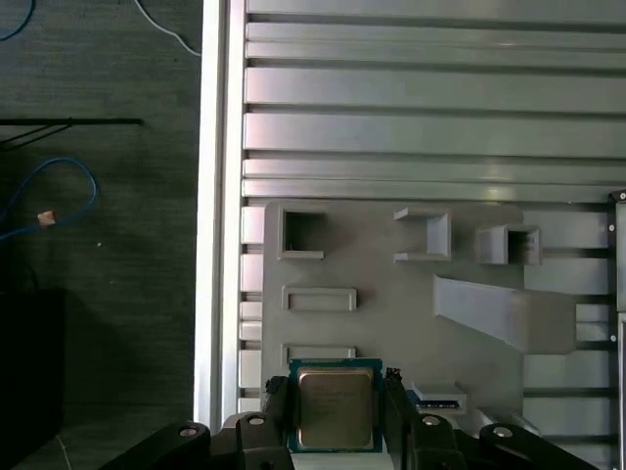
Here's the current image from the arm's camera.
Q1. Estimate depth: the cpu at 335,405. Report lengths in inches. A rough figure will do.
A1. 6 in

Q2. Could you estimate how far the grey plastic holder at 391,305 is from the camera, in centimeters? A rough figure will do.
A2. 32 cm

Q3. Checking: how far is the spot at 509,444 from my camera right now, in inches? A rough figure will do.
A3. 4 in

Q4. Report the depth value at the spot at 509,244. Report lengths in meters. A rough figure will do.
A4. 0.31 m

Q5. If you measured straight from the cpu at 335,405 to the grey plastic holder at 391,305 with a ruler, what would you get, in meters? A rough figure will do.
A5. 0.18 m

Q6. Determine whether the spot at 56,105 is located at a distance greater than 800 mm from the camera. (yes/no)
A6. yes

